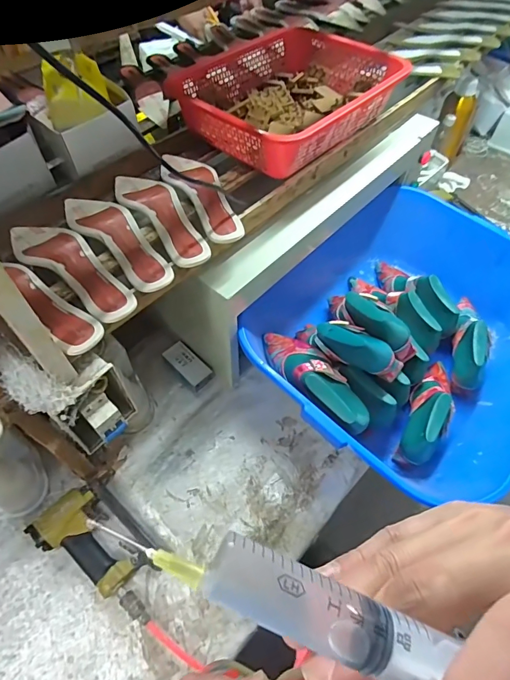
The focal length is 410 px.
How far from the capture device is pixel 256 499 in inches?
27.71

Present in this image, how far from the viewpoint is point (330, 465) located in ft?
2.422

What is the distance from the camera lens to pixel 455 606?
0.146 meters

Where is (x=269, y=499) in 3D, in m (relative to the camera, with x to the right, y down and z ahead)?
(0.025, 0.275, 0.704)

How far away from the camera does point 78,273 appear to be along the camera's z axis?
0.526 metres

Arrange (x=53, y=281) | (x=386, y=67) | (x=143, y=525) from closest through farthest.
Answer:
(x=53, y=281)
(x=143, y=525)
(x=386, y=67)

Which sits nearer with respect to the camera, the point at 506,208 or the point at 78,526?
the point at 78,526

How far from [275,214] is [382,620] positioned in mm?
623

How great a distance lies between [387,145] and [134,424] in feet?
2.454

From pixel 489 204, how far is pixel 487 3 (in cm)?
52.4

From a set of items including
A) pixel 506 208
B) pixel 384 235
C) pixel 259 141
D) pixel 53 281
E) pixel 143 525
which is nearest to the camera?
pixel 53 281

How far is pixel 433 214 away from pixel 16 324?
862 millimetres

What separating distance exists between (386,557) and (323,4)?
1.329 m

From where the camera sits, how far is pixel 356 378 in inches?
27.82

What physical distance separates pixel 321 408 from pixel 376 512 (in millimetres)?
843

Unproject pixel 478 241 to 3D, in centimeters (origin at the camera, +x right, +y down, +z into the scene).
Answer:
(48.7, -21.5, 88.9)

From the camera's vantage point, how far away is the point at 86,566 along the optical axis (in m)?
0.618

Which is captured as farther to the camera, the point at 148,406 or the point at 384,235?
the point at 384,235

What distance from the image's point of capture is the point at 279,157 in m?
0.636

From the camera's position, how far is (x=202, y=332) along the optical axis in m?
0.777

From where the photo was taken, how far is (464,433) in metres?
0.748

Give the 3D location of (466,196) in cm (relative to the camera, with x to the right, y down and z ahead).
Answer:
(59.1, -40.1, 114.5)

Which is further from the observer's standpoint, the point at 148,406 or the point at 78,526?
the point at 148,406
